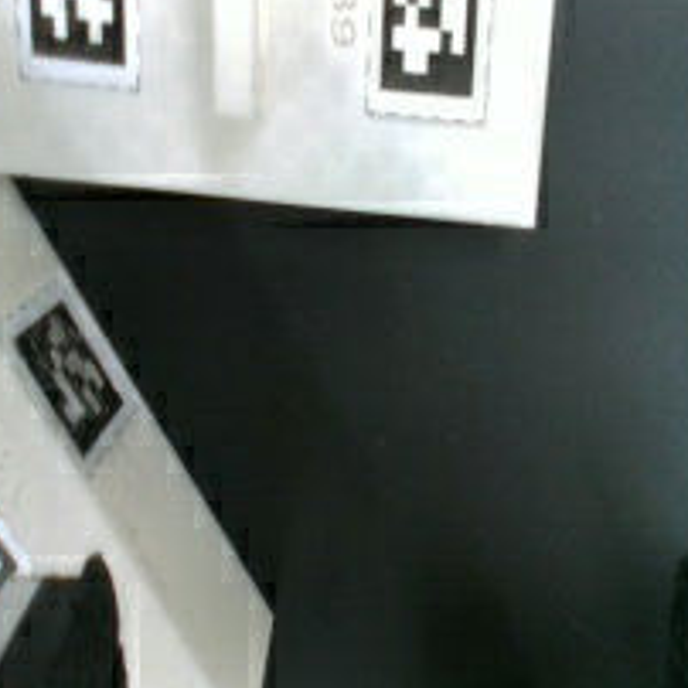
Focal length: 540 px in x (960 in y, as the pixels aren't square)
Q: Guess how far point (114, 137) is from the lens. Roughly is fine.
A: 12 cm
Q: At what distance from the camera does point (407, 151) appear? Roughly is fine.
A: 11 cm
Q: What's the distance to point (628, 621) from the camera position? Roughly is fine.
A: 14 cm
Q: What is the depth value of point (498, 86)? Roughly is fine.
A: 11 cm
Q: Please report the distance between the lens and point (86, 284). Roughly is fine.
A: 13 cm
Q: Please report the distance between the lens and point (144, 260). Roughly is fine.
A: 13 cm
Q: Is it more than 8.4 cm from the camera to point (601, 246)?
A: yep
